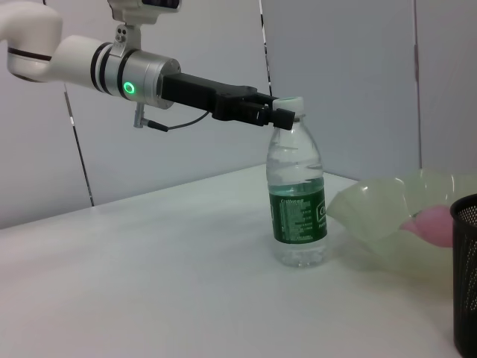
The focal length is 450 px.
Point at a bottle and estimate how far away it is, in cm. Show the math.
Location: (295, 179)
Opposite edges: (288, 98), (302, 266)
Apparent size = √((302 - 288)² + (266 - 98)²) = 169 px
True size ≈ 17.8 cm
Distance from the camera = focal length · true size / apparent size = 450 · 17.8 / 169 = 47.4 cm
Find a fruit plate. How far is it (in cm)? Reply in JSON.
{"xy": [373, 208], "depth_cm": 54.5}
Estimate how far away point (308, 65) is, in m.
0.815
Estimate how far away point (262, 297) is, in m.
0.438
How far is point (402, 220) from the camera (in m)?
0.545
